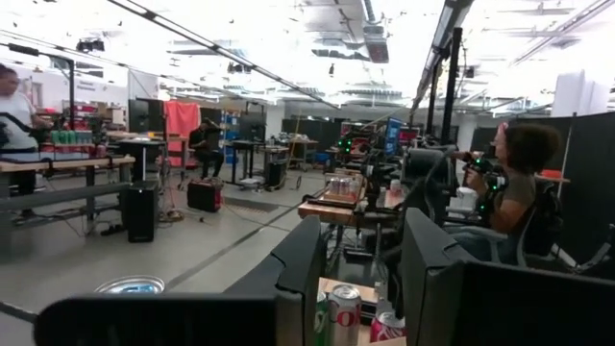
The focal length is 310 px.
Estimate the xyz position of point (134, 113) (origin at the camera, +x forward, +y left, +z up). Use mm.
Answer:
(4123, 2339, 822)

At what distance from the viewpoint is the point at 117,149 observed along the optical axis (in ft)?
11.90

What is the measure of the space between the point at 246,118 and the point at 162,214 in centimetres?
259.8

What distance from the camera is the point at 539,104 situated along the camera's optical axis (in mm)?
4926

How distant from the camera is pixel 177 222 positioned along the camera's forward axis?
3962 mm

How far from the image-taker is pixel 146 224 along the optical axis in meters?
3.35

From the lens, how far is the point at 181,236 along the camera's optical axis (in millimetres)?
3513

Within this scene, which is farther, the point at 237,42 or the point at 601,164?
the point at 237,42

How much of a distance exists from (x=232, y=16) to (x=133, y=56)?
1.96 metres

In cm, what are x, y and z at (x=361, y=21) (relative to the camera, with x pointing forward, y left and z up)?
(487.9, -82.3, 242.4)

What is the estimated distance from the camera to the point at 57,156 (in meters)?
2.96

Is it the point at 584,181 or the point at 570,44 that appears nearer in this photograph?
the point at 584,181

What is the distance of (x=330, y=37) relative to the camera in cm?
539.7

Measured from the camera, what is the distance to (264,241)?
11.699 ft

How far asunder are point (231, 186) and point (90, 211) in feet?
8.96

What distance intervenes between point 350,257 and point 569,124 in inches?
127.56

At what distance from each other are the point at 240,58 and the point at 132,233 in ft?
12.03

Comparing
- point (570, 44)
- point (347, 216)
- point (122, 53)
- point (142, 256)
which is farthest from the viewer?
point (122, 53)

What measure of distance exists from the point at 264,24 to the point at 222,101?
5.331 feet

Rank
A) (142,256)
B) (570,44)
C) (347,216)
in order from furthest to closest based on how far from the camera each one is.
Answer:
(570,44), (142,256), (347,216)

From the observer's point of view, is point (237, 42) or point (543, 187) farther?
point (237, 42)

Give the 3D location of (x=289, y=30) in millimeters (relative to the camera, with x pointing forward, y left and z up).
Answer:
(5273, 336, 2469)

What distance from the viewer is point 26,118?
2941 mm
